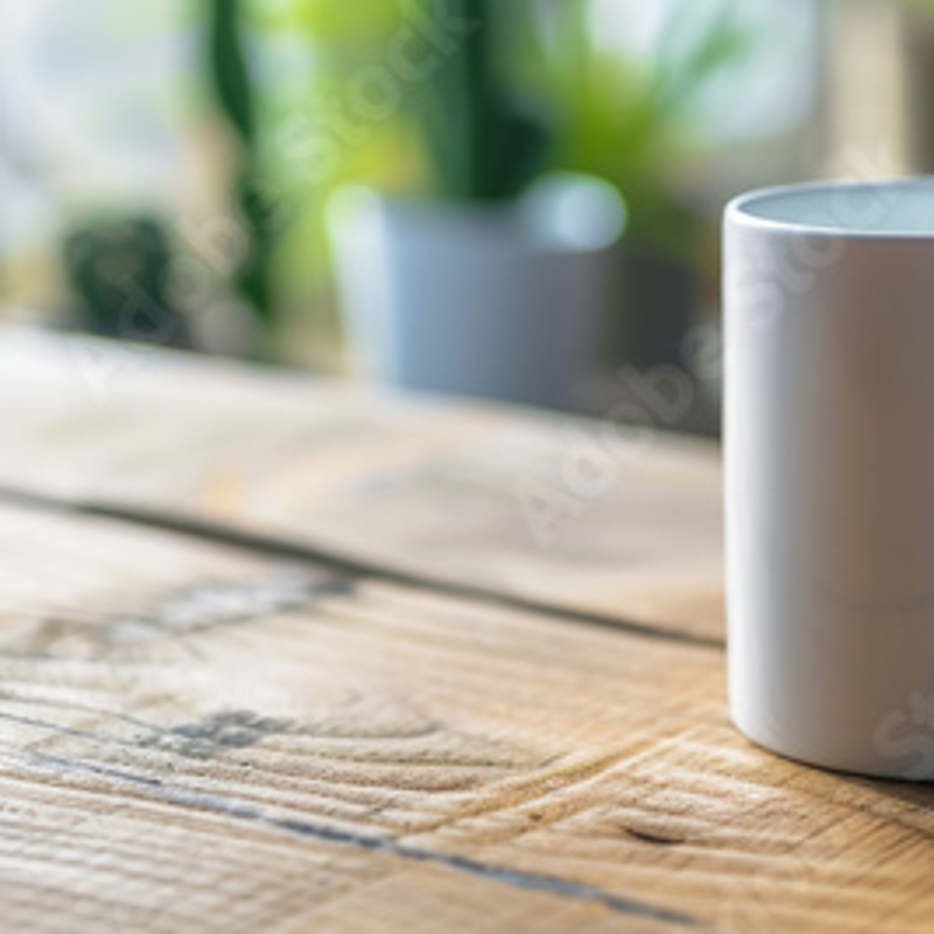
The white ceramic pot located at x=480, y=288 sits 119.6 cm from the camera.
